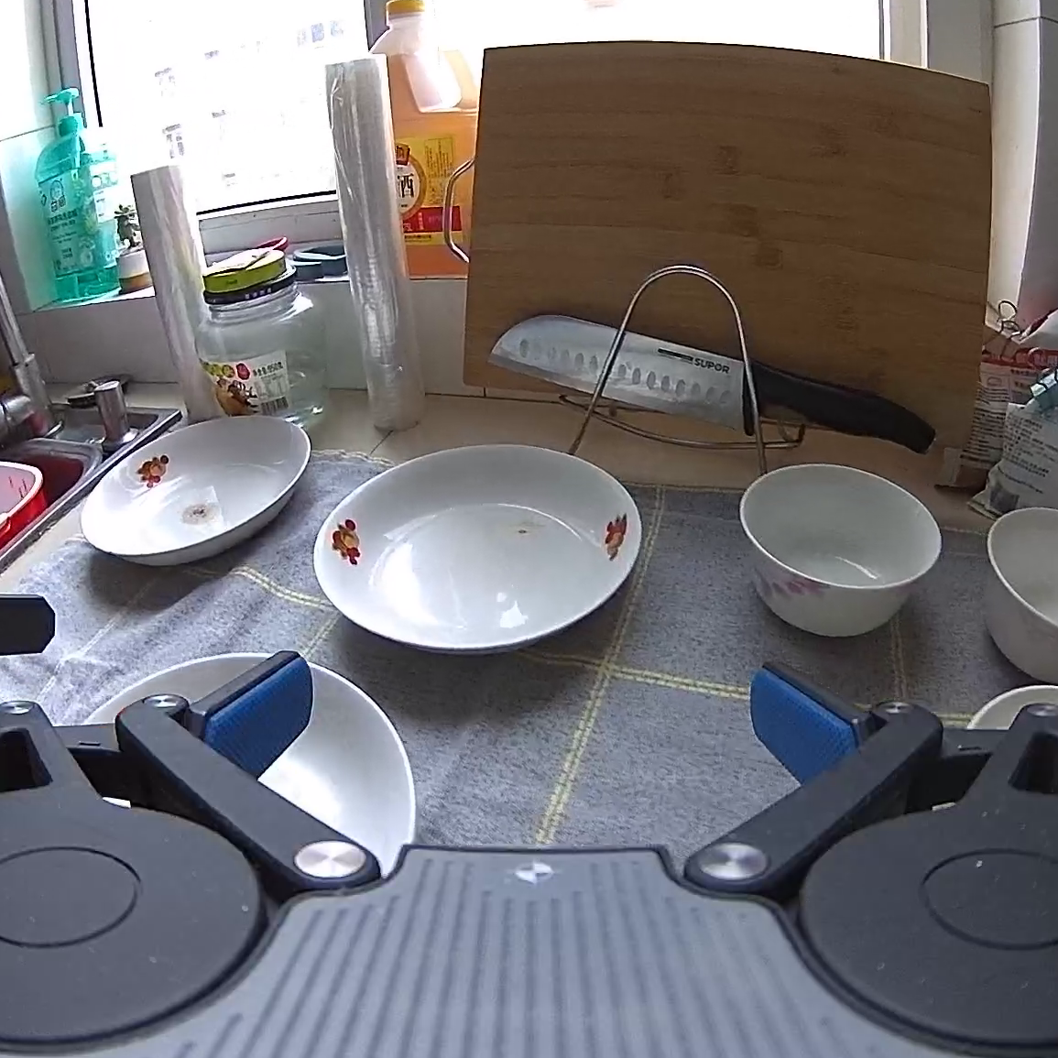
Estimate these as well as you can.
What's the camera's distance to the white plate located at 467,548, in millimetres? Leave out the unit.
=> 410
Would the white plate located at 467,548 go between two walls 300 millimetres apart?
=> yes
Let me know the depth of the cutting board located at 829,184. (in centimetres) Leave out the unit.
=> 37.0
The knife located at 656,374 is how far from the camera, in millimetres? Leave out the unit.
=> 432
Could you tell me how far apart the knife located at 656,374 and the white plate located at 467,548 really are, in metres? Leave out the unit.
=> 0.164
